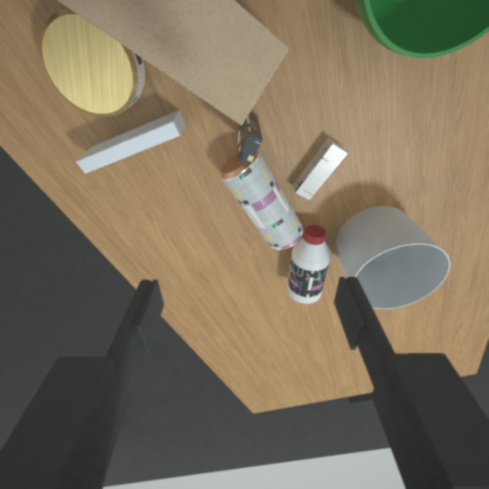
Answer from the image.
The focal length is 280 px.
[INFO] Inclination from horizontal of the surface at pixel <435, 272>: 89 degrees
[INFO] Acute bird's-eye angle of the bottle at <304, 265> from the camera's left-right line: 89 degrees
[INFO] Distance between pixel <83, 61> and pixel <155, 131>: 8.1 cm
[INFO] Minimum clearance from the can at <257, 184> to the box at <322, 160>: 1.3 cm
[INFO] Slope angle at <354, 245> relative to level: 87 degrees
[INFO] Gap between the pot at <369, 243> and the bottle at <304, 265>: 1.4 cm
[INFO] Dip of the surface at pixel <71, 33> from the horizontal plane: 0 degrees
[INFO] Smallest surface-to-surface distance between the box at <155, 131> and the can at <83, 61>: 2.3 cm
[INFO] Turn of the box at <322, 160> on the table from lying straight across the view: 60 degrees
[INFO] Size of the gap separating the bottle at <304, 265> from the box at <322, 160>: 4.5 cm
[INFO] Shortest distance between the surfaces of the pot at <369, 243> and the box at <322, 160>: 8.1 cm
